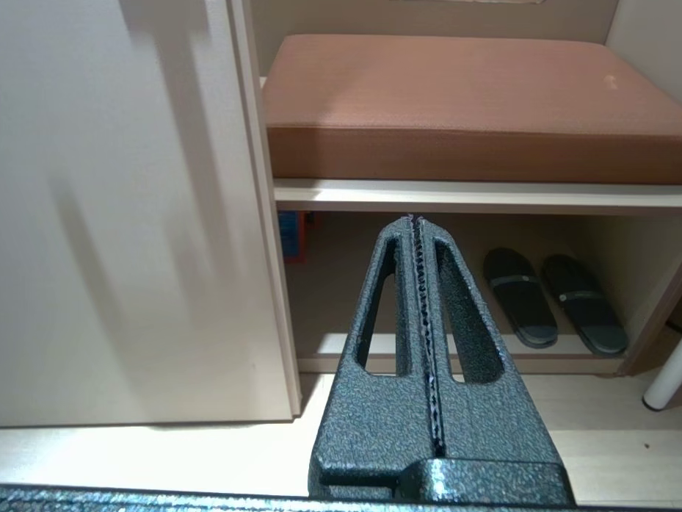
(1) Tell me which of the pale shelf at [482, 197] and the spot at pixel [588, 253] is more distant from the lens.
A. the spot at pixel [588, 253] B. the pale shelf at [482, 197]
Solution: A.
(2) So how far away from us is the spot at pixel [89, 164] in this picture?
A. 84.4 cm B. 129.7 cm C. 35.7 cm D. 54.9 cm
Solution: D.
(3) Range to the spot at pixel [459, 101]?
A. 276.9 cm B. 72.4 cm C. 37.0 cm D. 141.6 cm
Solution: B.
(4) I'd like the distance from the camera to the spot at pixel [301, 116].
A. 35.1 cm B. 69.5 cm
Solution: B.
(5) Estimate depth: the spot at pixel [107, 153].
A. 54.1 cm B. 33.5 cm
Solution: A.
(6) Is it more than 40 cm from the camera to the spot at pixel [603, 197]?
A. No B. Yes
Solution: B.
